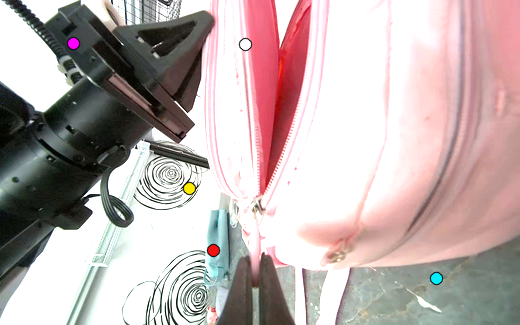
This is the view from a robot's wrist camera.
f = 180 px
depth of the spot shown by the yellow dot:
0.892 meters
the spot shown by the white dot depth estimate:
0.114 meters
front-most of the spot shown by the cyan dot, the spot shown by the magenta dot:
The spot shown by the magenta dot
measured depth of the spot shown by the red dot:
0.550 meters
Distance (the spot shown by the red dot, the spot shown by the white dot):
0.555 meters
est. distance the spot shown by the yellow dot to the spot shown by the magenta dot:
0.834 meters
